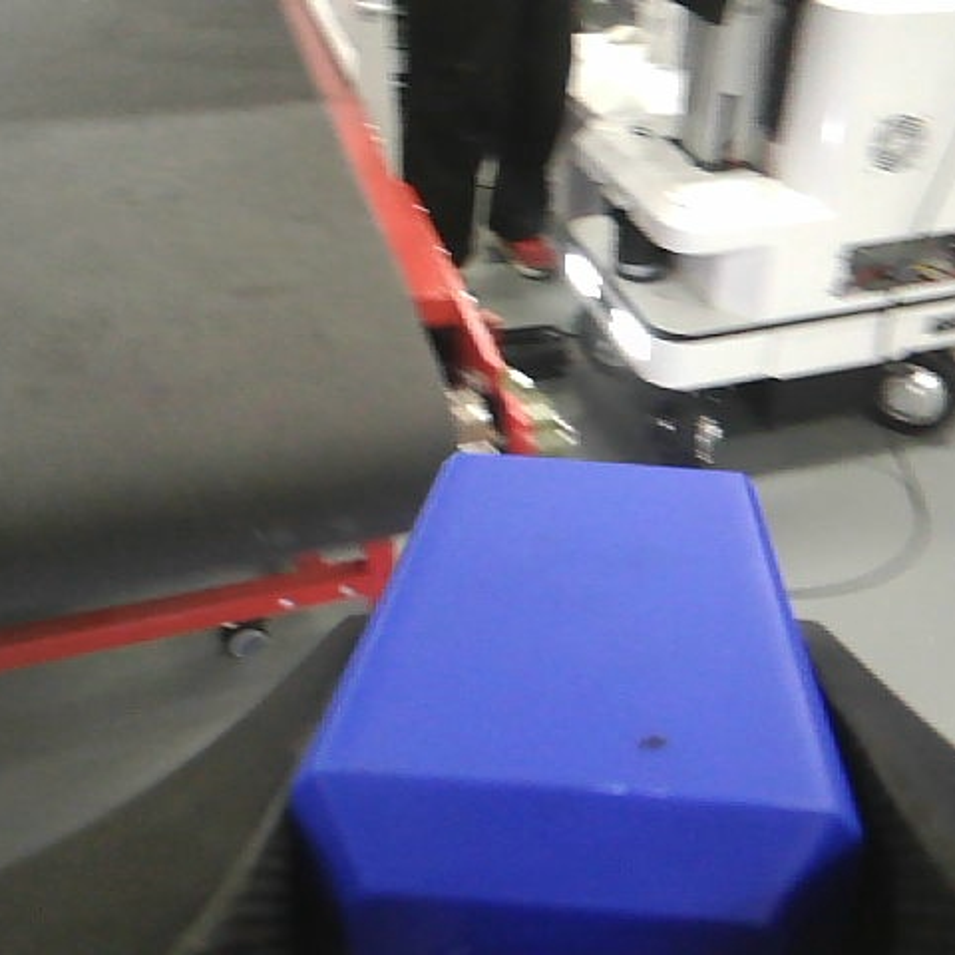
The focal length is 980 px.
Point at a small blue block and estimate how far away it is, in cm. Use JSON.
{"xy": [572, 757], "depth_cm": 8.5}
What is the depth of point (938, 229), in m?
1.706
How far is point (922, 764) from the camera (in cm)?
8.6
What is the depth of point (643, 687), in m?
0.094
